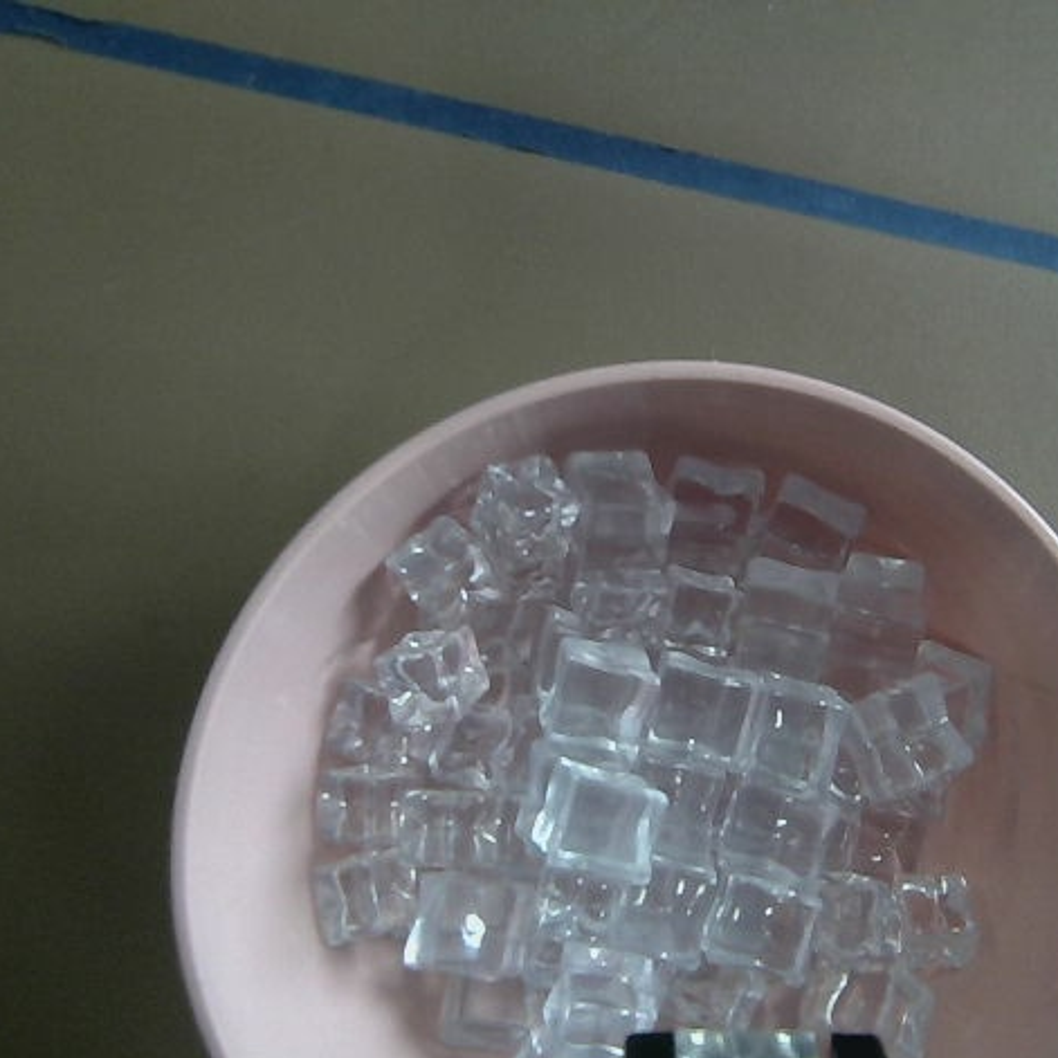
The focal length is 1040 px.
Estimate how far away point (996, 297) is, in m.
0.308
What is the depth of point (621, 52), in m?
0.296
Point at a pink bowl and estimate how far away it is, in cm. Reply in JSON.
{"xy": [1052, 825], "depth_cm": 24.8}
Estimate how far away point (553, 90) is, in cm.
29.5
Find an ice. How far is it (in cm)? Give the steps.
Pixel: (598, 821)
Edges: (542, 808), (655, 835)
Size in the image = √((655 - 542)² + (835 - 808)²) = 116 px
Actual size ≈ 2.8 cm
Distance from the camera = focal length × actual size / size in the image = 1040 × 2.8 / 116 = 25.1 cm
